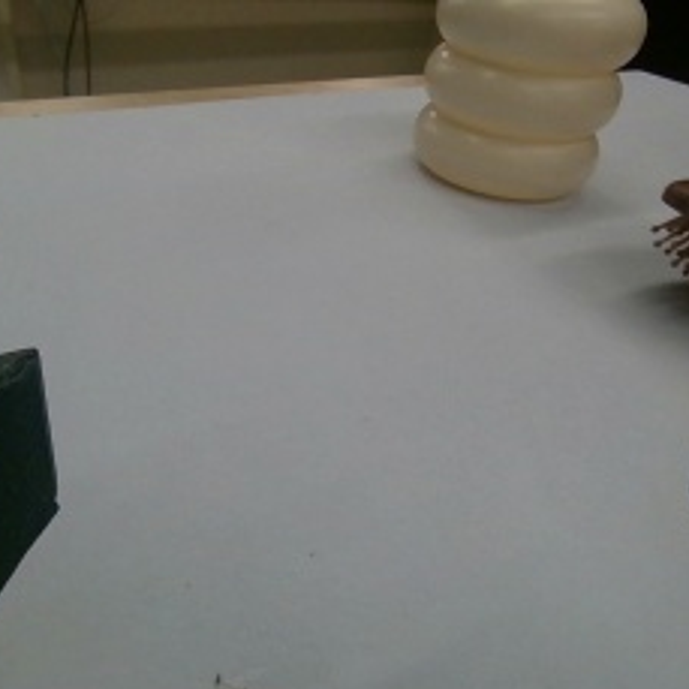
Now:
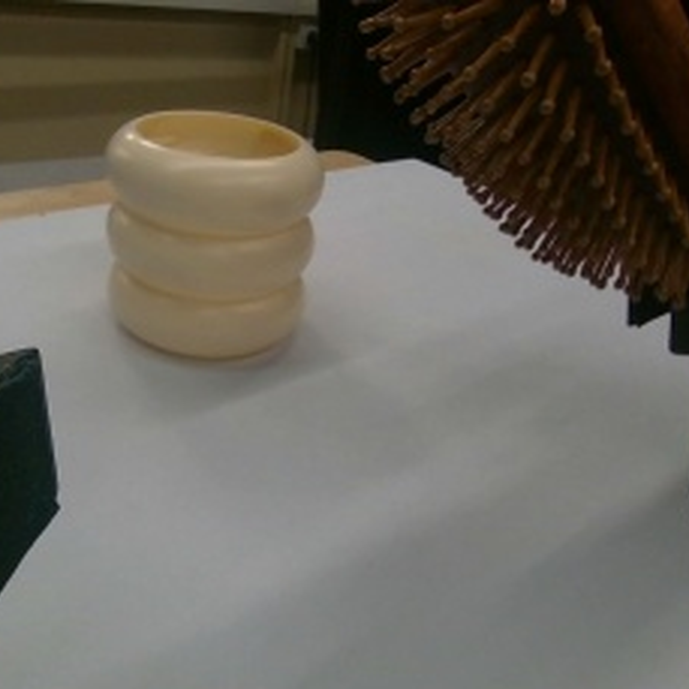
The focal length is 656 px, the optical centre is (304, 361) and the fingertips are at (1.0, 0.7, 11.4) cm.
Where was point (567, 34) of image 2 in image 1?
out of view
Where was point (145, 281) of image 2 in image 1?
[459, 119]
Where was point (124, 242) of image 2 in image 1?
[442, 85]
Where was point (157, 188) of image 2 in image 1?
[491, 22]
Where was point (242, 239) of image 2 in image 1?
[562, 76]
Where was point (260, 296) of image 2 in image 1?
[568, 140]
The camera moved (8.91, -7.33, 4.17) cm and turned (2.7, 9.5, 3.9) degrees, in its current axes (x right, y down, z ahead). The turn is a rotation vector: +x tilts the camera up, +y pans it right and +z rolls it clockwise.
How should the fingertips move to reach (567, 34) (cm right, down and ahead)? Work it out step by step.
Match in image 1: out of view, so can't triangulate
Estimated depth ≈ 14.2 cm
Right of the camera ≈ 5.8 cm
Down from the camera ≈ -7.2 cm
From the fingertips = (right, down, depth) - fingertips = (5.8, -7.2, 14.2) - (1.0, 0.7, 11.4) = (4.8, -7.9, 2.8) cm
Between the fingers? no
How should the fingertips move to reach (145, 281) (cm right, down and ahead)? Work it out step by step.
Match in image 1: (459, 119)
Lens distortion: small
Without the rotation = (459, 119) rotated by (-2.7, -9.5, -3.9) degrees = (331, 153)
Disparity in x = 331 - 145 = 186 px
Pixels from centre = 331 - 304 = 27 px
Depth = (focal length * move right - pixels from centre * move ahead) / disparity = (656 * 8.91 - 27 * 4.17) / 186 = (5844.96 - 112.59) / 186 = 5732.37 / 186 = 30.8 cm
Right of the camera = (x - centre x) * depth / focal length = (145 - 304) * 30.8 / 656 = -7.5 cm
Down from the camera = (y - centre y) * depth / focal length = (281 - 361) * 30.8 / 656 = -3.8 cm
From the fingertips = (right, down, depth) - fingertips = (-7.5, -3.8, 30.8) - (1.0, 0.7, 11.4) = (-8.5, -4.5, 19.4) cm
Between the fingers? no
